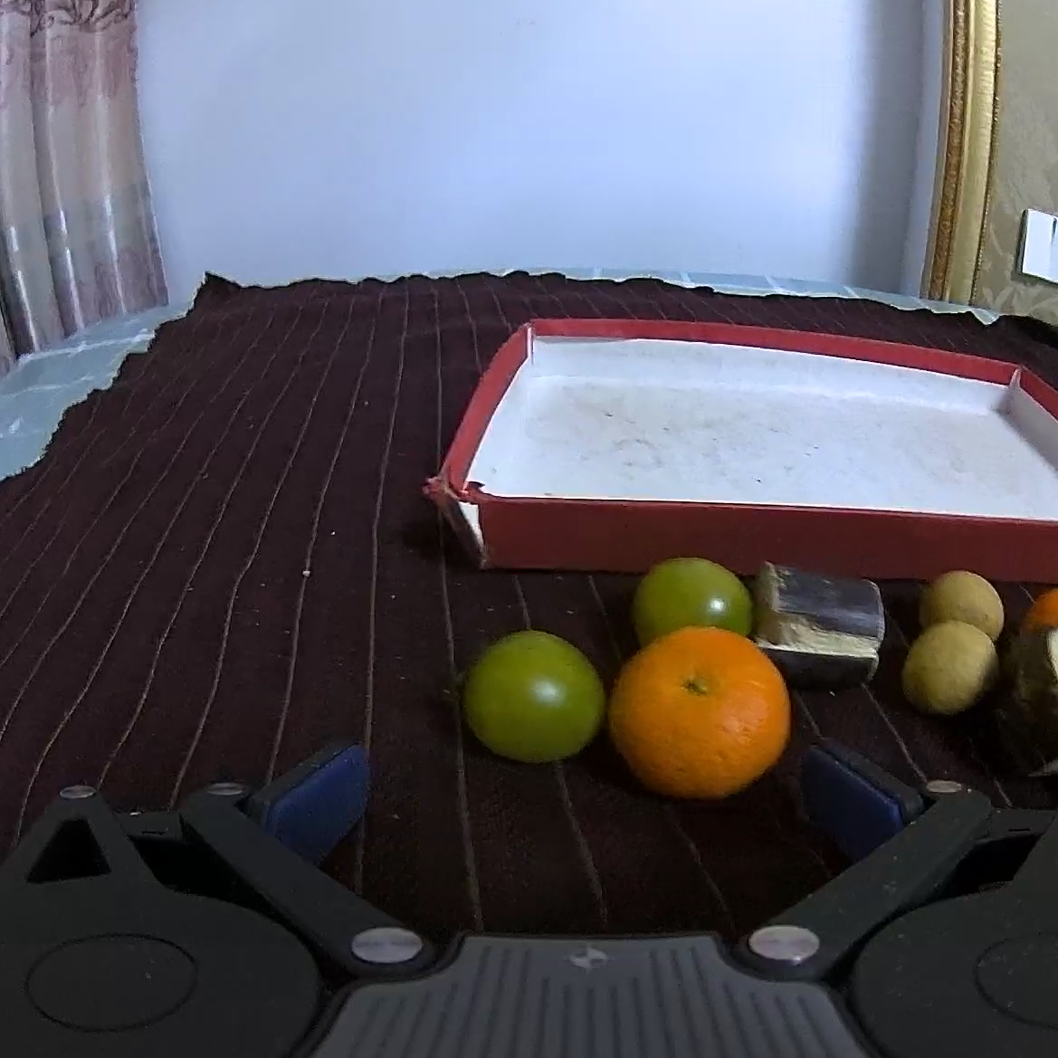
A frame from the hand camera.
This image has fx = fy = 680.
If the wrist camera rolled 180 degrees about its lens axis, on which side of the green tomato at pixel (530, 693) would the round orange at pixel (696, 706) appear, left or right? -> left
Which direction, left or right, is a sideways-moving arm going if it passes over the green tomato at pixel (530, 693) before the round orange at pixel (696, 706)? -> right
